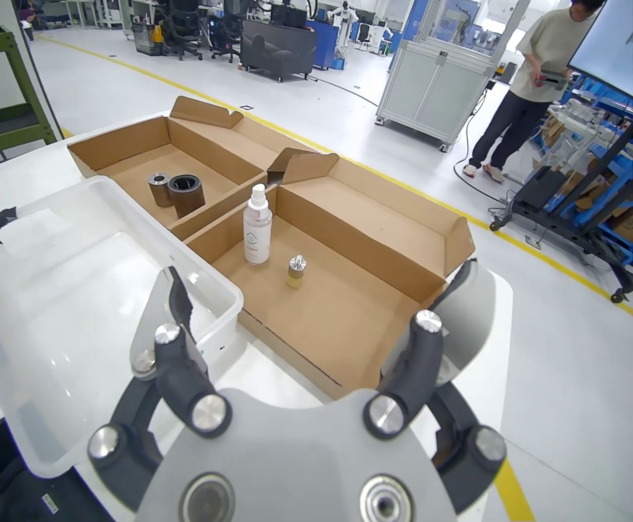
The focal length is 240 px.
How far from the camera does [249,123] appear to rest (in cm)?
69.1

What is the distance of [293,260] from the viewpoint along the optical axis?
0.342 meters

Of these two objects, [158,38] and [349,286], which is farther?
[158,38]

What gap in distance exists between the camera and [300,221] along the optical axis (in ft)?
1.452

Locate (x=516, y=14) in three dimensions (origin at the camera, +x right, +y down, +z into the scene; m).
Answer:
(1.542, -1.755, 1.492)

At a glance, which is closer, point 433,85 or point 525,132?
point 525,132

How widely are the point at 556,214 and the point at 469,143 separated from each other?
1504 mm

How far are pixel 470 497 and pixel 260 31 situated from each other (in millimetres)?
4042

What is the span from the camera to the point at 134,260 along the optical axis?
1.177 ft

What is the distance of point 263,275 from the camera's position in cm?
37.7

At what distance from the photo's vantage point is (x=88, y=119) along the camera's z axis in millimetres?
1673

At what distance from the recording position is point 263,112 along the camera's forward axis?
2.276 meters

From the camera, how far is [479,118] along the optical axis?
3.386 m

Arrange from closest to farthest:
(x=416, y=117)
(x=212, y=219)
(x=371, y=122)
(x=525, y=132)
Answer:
1. (x=212, y=219)
2. (x=525, y=132)
3. (x=416, y=117)
4. (x=371, y=122)

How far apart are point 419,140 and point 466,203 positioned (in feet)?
3.620

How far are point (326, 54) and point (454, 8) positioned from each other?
8.059 feet

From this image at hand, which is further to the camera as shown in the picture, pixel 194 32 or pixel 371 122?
pixel 194 32

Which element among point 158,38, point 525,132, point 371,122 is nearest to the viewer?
point 525,132

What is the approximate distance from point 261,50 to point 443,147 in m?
2.593

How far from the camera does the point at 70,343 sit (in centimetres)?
27.2

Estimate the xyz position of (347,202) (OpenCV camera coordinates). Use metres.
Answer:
(0.076, -0.097, 0.468)

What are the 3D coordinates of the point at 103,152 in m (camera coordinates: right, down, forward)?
(-0.419, -0.201, 0.461)

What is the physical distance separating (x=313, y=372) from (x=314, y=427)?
225mm
